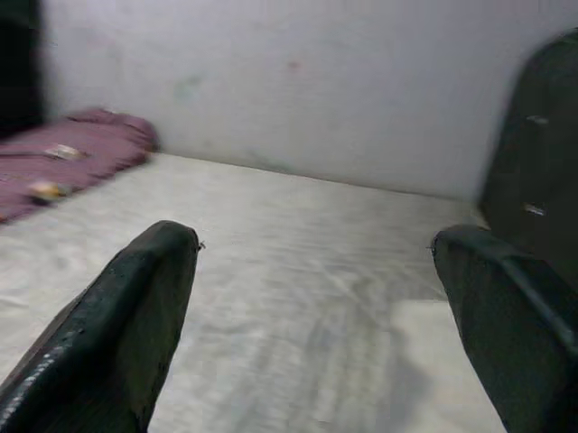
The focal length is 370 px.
Q1. in the picture how much farther away the surface at column 88, row 216 is than the surface at column 51, row 269
(Unit: cm) Reply in plain English.
A1. Roughly 21.6 cm.

Q2. How far back from the lens is the surface at column 188, row 240? (Unit: cm) Reply in plain English.
A2. Around 9.1 cm.

Q3. dist the surface at column 188, row 240 to the surface at column 88, row 216? (Unit: cm) Reply in plain English.
A3. They're about 105.4 cm apart.

